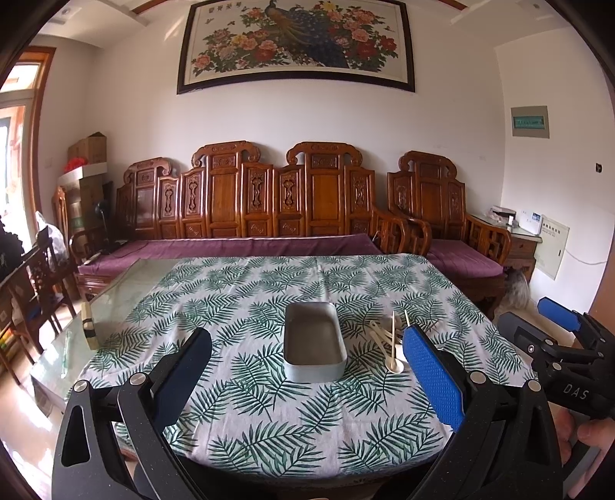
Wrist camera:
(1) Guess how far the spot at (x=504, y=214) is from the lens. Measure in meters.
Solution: approximately 1.484 meters
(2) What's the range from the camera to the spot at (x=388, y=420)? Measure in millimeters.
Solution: approximately 333 millimeters
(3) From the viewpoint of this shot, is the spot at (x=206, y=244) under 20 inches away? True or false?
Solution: false
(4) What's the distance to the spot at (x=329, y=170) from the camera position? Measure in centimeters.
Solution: approximately 154.0 centimeters
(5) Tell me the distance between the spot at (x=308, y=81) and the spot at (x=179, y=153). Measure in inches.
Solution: approximately 43.6 inches
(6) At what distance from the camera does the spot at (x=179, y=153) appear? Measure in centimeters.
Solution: approximately 149.0 centimeters
